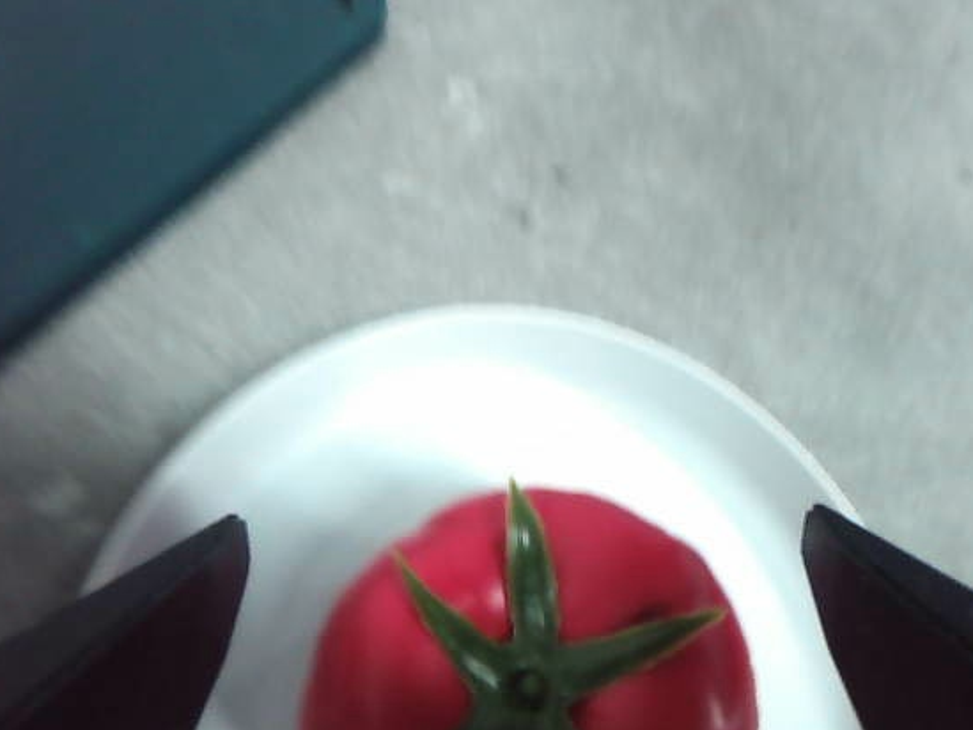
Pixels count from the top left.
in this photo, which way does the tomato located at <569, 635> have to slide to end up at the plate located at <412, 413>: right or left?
left

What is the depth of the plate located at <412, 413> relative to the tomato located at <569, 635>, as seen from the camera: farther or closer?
farther

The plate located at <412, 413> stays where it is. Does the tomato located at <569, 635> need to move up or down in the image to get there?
up

